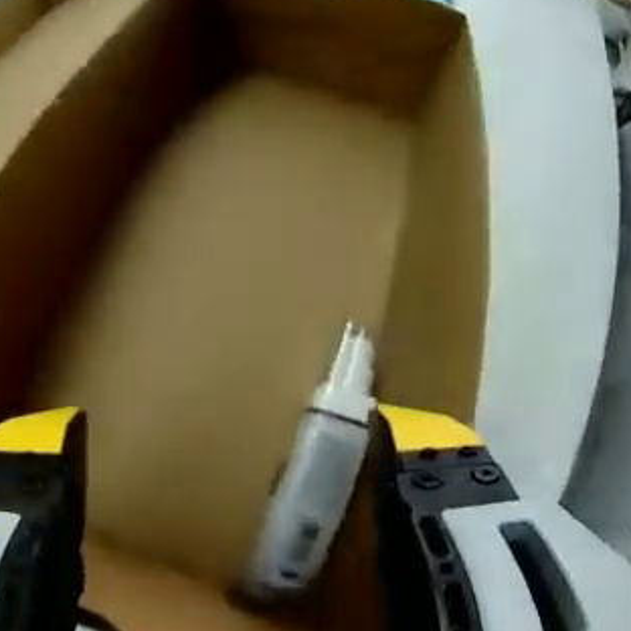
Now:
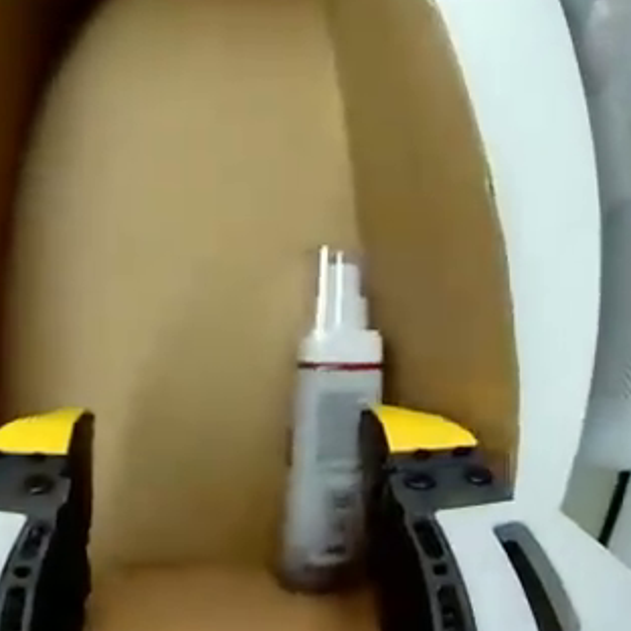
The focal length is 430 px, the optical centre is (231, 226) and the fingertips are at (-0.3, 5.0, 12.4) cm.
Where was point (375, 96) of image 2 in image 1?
[429, 217]
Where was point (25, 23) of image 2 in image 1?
[173, 71]
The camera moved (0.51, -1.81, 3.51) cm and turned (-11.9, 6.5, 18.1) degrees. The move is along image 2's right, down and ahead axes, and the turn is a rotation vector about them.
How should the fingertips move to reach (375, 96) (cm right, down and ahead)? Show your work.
In image 1: (429, 217)
Lens distortion: too large to triangulate
Estimated depth ≈ 15.2 cm
Right of the camera ≈ 5.5 cm
Down from the camera ≈ -5.0 cm
From the fingertips = (right, down, depth) − fingertips = (5.5, -5.0, 15.2) − (-0.3, 5.0, 12.4) = (5.8, -10.0, 2.8) cm
Is that point where the fingertips would close? no
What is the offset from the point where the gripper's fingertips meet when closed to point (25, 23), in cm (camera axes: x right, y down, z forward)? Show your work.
In image 1: (173, 71)
Lens distortion: too large to triangulate
Estimated depth ≈ 16.4 cm
Right of the camera ≈ -9.4 cm
Down from the camera ≈ -9.3 cm
From the fingertips = (right, down, depth) − fingertips = (-9.4, -9.3, 16.4) − (-0.3, 5.0, 12.4) = (-9.1, -14.3, 4.0) cm
Is that point where the fingertips would close? no
